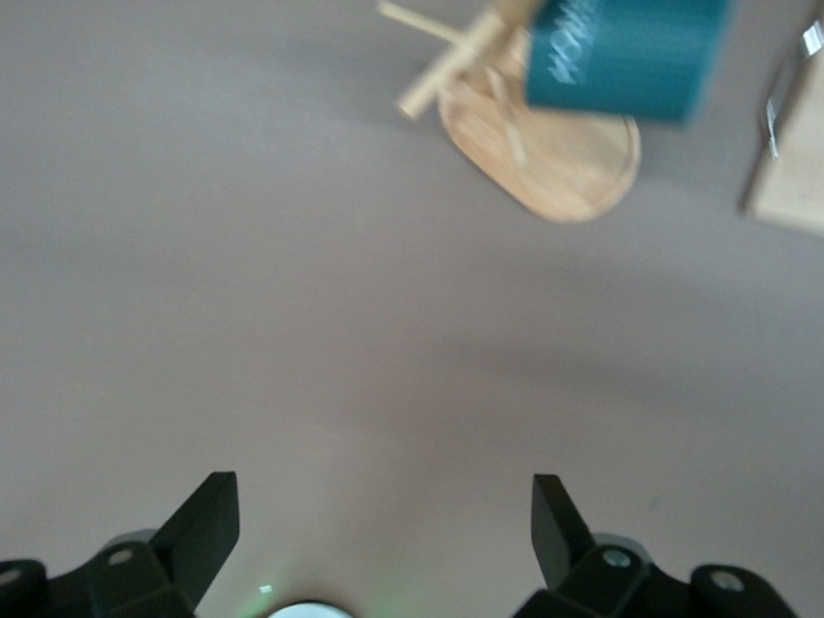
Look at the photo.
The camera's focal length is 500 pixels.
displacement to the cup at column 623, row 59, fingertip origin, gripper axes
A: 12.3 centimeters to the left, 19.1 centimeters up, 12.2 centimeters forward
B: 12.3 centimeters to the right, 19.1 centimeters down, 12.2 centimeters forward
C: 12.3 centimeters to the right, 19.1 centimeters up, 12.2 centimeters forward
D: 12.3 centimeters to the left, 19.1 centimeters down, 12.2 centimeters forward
C

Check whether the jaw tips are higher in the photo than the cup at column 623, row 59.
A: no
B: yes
A

